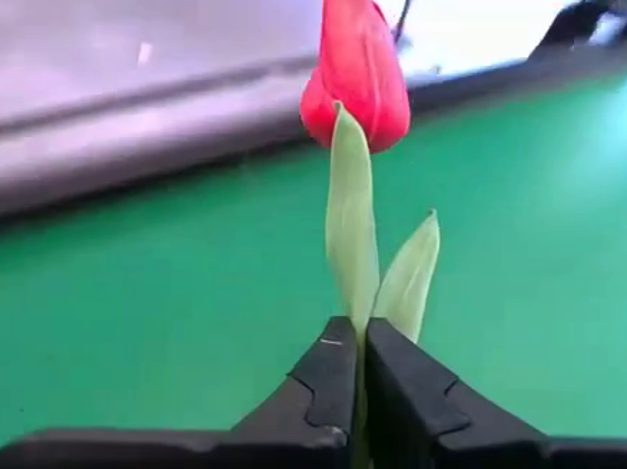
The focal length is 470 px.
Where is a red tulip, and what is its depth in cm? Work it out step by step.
Pixel: (358, 77)
Edges: (311, 76), (402, 76)
Size in the image = 402 - 311 = 91 px
Actual size ≈ 2.4 cm
Distance = focal length * actual size / size in the image = 470 * 2.4 / 91 = 12.4 cm
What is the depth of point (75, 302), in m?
0.197
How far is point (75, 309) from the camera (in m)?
0.196
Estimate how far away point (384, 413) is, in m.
0.072
